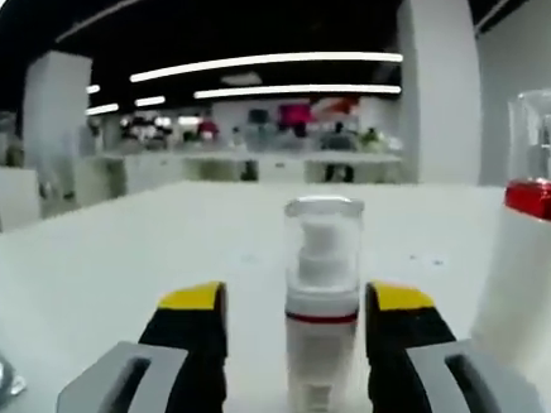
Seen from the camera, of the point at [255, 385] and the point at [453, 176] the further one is the point at [453, 176].
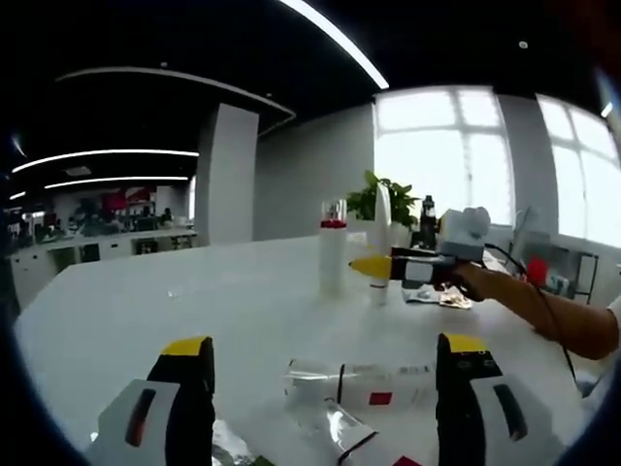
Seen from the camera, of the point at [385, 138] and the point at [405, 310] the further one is the point at [385, 138].
